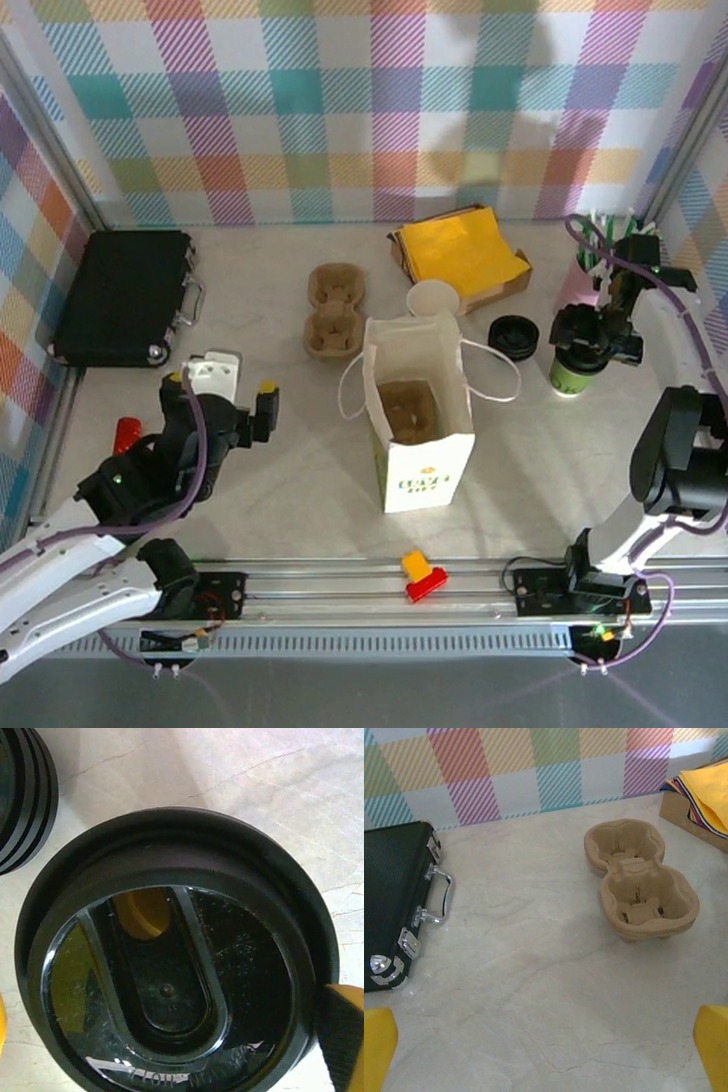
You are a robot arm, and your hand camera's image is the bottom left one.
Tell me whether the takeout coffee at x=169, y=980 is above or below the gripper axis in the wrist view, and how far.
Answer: 0.6 cm up
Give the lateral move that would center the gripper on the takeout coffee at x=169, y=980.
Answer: 0.2 cm to the right
